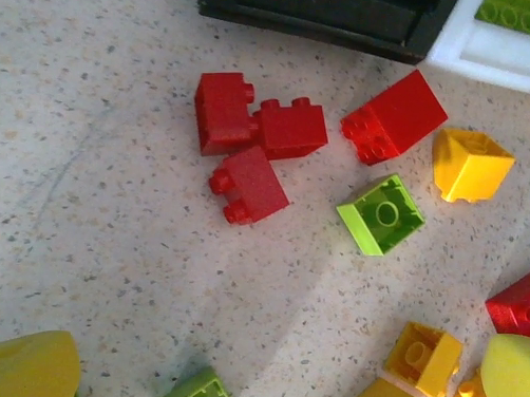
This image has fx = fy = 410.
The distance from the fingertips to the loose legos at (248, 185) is 4 inches.
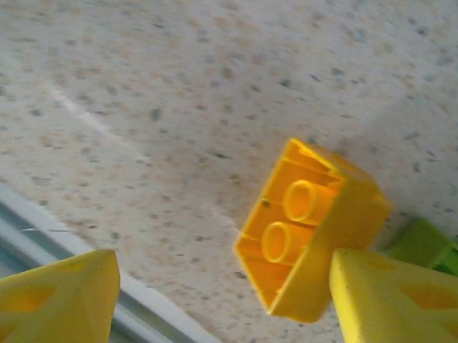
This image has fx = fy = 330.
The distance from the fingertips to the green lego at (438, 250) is 3 inches.
